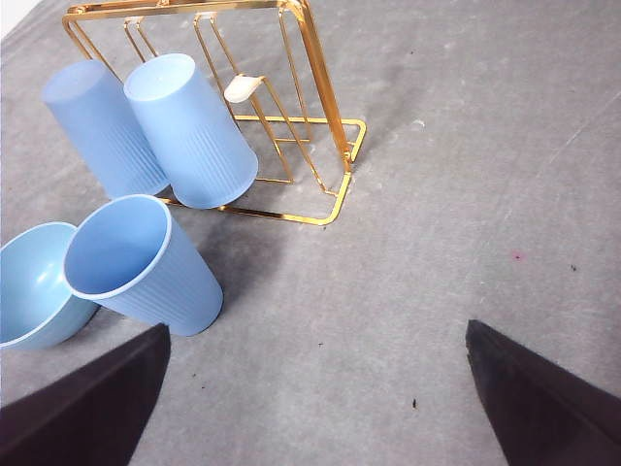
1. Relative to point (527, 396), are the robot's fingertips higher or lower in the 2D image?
Higher
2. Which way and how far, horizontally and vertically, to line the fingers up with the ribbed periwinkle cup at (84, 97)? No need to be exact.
182mm to the left, then 46mm up
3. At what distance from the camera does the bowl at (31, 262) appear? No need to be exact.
418mm
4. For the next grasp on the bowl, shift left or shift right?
Left
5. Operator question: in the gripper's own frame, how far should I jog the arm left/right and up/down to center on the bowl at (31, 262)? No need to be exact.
273mm to the left, then 107mm down
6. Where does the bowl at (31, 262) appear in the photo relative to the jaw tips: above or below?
Above
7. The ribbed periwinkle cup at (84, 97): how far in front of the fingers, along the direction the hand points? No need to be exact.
253mm
